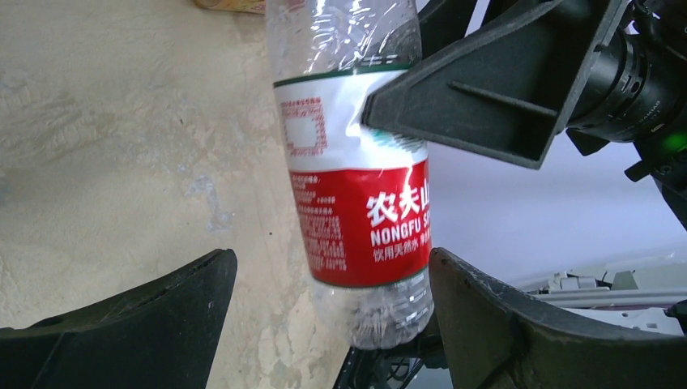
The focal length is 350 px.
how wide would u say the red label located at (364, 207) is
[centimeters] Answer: About 5.8 cm
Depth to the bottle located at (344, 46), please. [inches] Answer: About 5.1 in
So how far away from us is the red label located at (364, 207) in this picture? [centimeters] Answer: About 14.2 cm
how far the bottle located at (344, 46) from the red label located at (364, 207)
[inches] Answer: About 2.4 in
